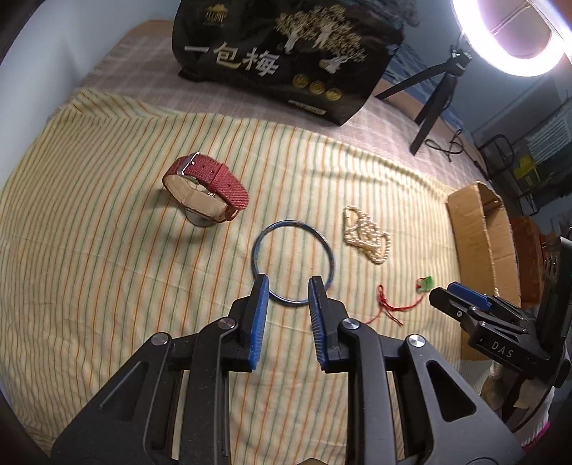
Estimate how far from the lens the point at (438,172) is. I'd estimate 30.9 cm.
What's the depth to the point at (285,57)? The camera is 18.3 cm from the point at (285,57).
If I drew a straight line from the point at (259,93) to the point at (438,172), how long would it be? That's roughly 31.6 cm.
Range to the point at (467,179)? About 35.7 cm.
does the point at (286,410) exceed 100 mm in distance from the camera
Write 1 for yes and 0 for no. 1
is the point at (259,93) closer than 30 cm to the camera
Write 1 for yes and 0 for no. 1
